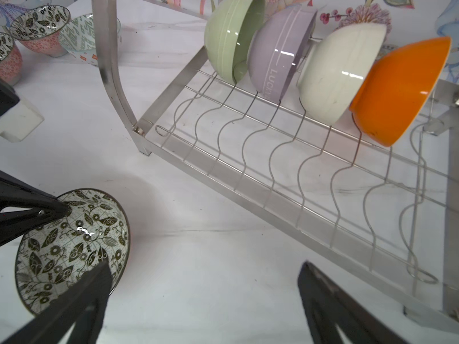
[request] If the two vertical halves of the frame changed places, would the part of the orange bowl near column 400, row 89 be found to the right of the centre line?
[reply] no
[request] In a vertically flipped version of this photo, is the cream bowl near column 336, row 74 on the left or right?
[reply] right
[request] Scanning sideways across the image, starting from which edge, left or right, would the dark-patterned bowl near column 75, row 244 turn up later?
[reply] right
